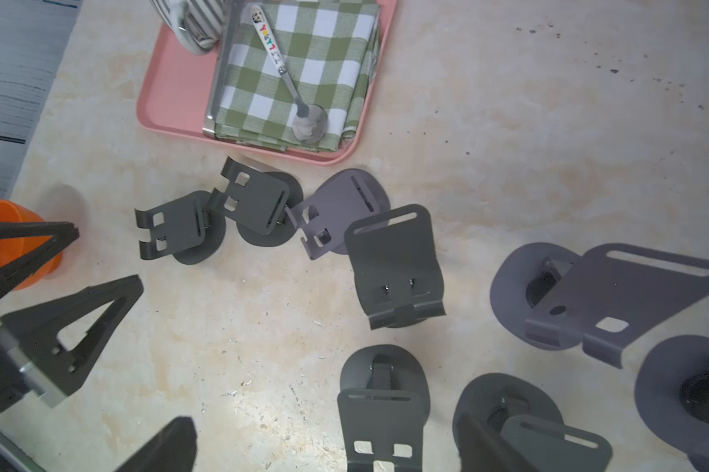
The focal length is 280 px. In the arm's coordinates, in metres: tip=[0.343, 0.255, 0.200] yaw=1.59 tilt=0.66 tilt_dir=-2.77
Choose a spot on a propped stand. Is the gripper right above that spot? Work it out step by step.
Propped stand: pixel (382, 412)
Where the gripper would land: (377, 347)
Error right in the image ≈ 0.009 m
Error up in the image ≈ -0.030 m
Image right, in the arm's axes = (cos(yaw), sin(yaw)) = (cos(1.59), sin(1.59)) = (-0.019, 1.000)
Image up, in the arm's axes = (-sin(yaw), cos(yaw)) = (-1.000, -0.019)
Move = error right × image right + error up × image up = 0.009 × (-0.019, 1.000) + (-0.030) × (-1.000, -0.019) = (0.030, 0.010) m
Goal = tip + move = (0.343, 0.255) + (0.030, 0.010) = (0.373, 0.265) m
Length of the move = √(0.030² + 0.010²) = 0.032 m
Lined up (within 0.02 m)? 0.032 ≥ 0.02, so no
